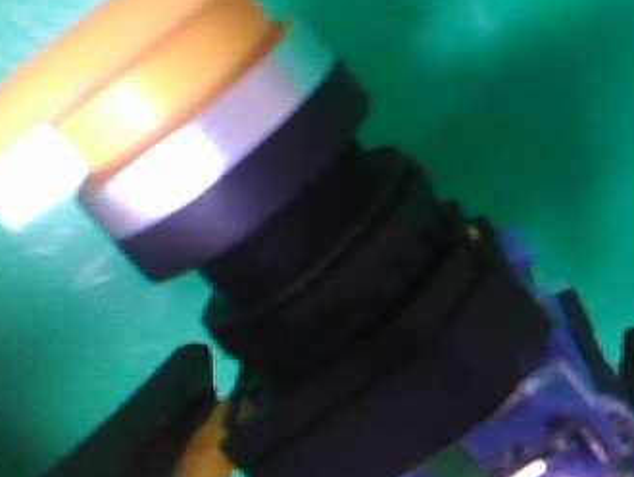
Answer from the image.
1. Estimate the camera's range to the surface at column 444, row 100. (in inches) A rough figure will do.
about 5 in
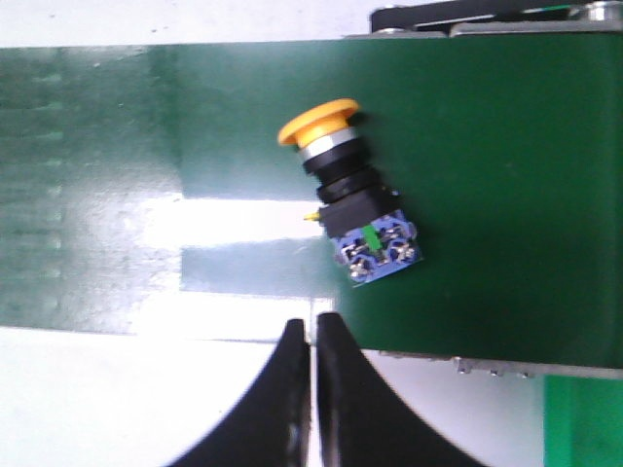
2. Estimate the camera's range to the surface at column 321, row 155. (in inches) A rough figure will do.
about 8 in
